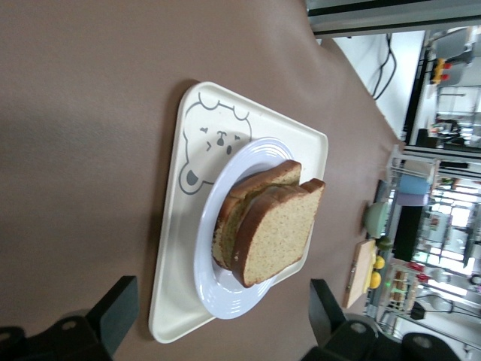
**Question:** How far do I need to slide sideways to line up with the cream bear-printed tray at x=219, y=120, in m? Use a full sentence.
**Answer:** In the left-right direction, the cream bear-printed tray at x=219, y=120 is displaced from the claw by 0.015 metres to the left.

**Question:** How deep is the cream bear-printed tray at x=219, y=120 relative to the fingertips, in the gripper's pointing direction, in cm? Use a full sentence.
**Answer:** The fingertips would draw level with the cream bear-printed tray at x=219, y=120 after a forward move of 15.8 centimetres.

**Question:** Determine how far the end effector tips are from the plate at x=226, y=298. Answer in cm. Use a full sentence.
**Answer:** The straight-line distance between the gripper tips and the plate at x=226, y=298 is 18.9 centimetres.

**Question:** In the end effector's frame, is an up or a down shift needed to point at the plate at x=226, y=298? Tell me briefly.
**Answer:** It's down in the gripper's frame.

